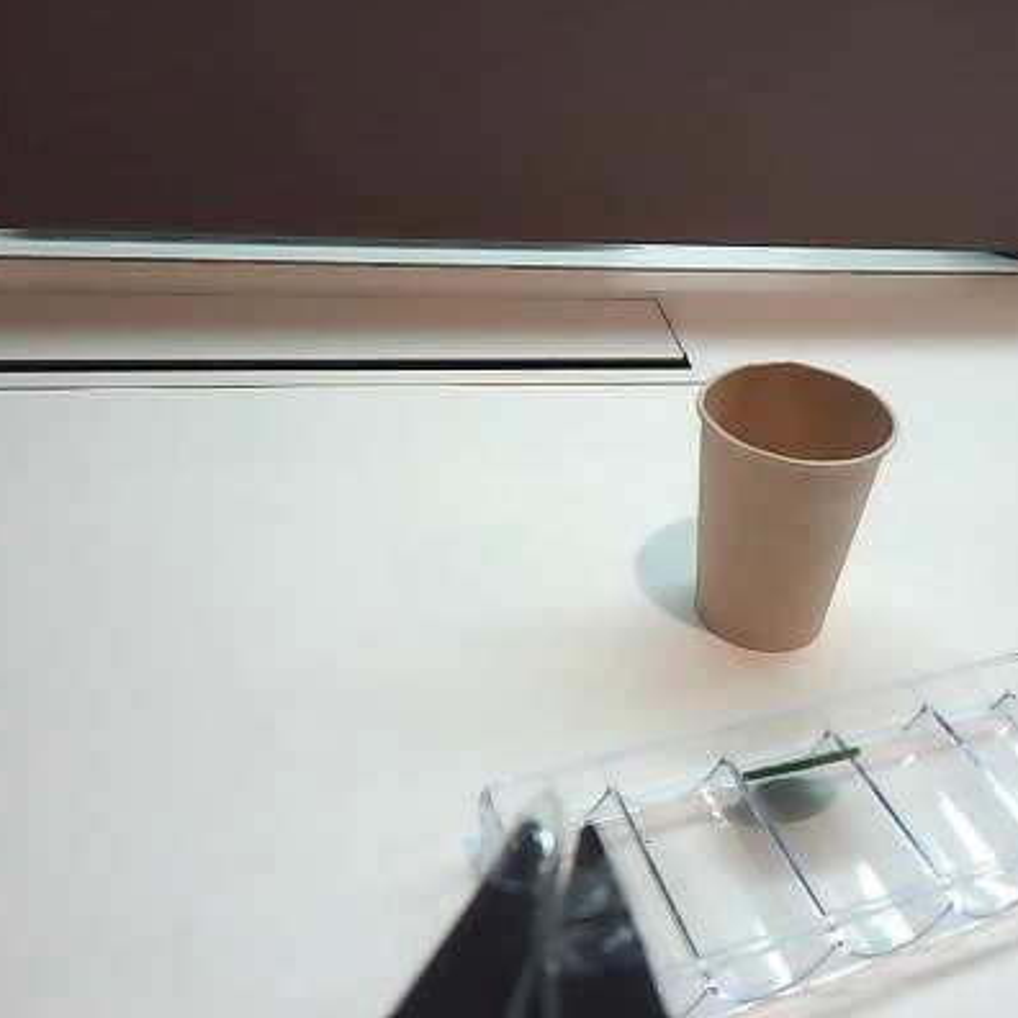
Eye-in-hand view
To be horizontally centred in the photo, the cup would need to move left.
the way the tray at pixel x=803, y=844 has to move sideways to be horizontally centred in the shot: left.
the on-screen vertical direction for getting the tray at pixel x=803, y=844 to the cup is up
